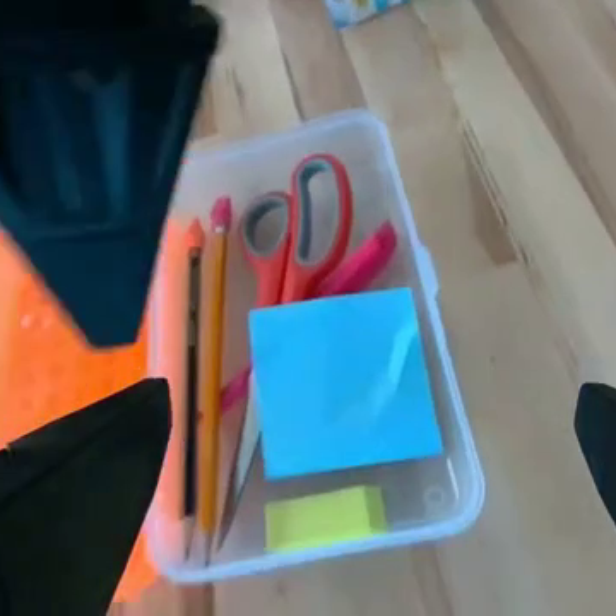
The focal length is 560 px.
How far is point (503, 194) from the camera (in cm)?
29.6
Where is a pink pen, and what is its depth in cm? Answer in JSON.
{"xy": [370, 257], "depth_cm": 27.7}
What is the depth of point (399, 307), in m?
0.25
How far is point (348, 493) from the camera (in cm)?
23.6
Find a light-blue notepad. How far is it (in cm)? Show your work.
Position in the image: (341, 377)
Edge pixels: (254, 395), (427, 370)
Span in the image = √((427 - 254)² + (395 - 370)²) = 175 px
Real span ≈ 7.7 cm
Depth = focal length · real span / span in the image = 560 · 7.7 / 175 = 24.6 cm
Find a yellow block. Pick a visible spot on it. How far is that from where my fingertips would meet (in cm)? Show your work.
Where the fingertips would meet: at (387, 410), depth ≈ 11.0 cm
Yellow block: at (324, 515), depth ≈ 23.2 cm
Ahead = object depth - fingertip depth = 23.2 - 11.0 = 12.2 cm
Right of the fingertips ≈ -1.5 cm
Down from the fingertips ≈ 6.6 cm
Total distance = √(ahead² + right² + down²) = √(12.2² + (-1.5)² + 6.6²) = 14.0 cm
